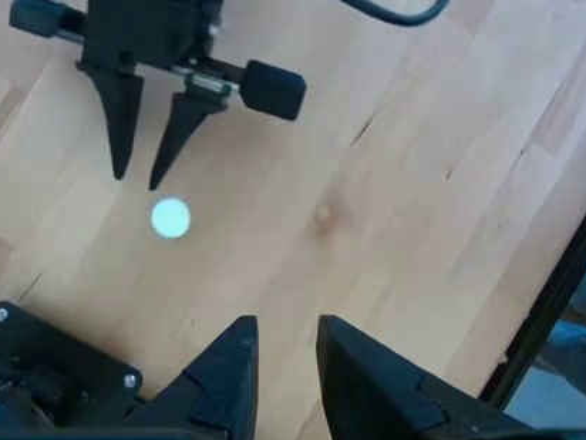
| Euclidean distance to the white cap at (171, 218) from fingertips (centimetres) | 27.3 |
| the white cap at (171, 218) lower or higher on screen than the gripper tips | higher |
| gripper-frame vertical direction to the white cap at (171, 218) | down |
